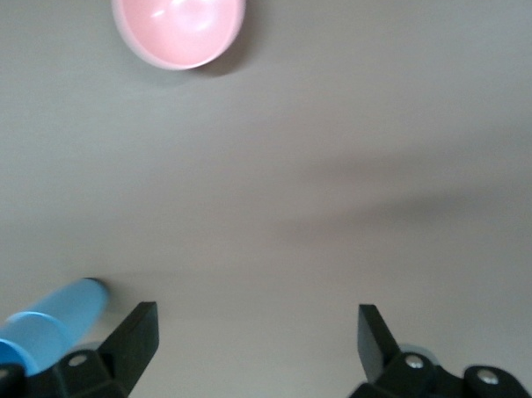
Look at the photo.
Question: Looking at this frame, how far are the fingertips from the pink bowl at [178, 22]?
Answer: It measures 36.9 cm.

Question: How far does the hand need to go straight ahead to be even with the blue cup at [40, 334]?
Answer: Still 20.5 cm.

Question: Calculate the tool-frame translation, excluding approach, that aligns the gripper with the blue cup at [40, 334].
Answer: Move the gripper 26.2 cm to the left and 12.9 cm down.

